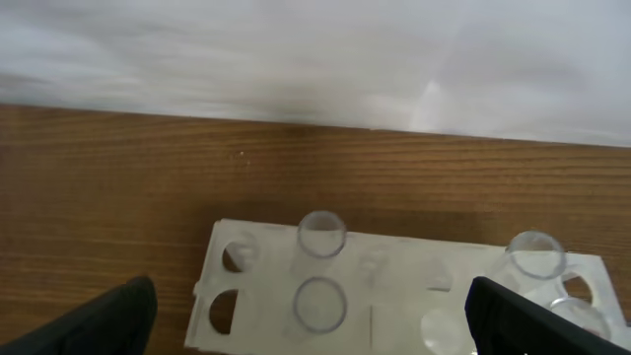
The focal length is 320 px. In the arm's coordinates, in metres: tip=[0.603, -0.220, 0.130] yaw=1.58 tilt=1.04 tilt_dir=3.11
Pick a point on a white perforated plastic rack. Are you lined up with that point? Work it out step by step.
White perforated plastic rack: at (390, 287)
Spot straight below the gripper: (306, 320)
Gap right in the picture ≈ 0.036 m
Gap up in the picture ≈ 0.015 m
Picture right, in the arm's axes = (cos(yaw), sin(yaw)) = (cos(1.58), sin(1.58)) = (-0.009, 1.000)
Picture up, in the arm's axes = (-sin(yaw), cos(yaw)) = (-1.000, -0.009)
Move = gap right · picture right + gap up · picture up = 0.036 · (-0.009, 1.000) + 0.015 · (-1.000, -0.009) = (-0.015, 0.036) m
Target = tip + move = (0.603, -0.220) + (-0.015, 0.036) = (0.588, -0.184) m
Distance to move = √((-0.015)² + 0.036²) = 0.039 m
Lined up (within 0.02 m)? 0.039 ≥ 0.02, so no
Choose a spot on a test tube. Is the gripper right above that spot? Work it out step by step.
Test tube: at (312, 262)
Spot straight below the gripper: (306, 320)
Gap right in the picture ≈ 0.001 m
Gap up in the picture ≈ 0.024 m
Picture right, in the arm's axes = (cos(yaw), sin(yaw)) = (cos(1.58), sin(1.58)) = (-0.009, 1.000)
Picture up, in the arm's axes = (-sin(yaw), cos(yaw)) = (-1.000, -0.009)
Move = gap right · picture right + gap up · picture up = 0.001 · (-0.009, 1.000) + 0.024 · (-1.000, -0.009) = (-0.024, 0.001) m
Target = tip + move = (0.603, -0.220) + (-0.024, 0.001) = (0.579, -0.219) m
Distance to move = √((-0.024)² + 0.001²) = 0.024 m
Lined up (within 0.02 m)? 0.024 ≥ 0.02, so no
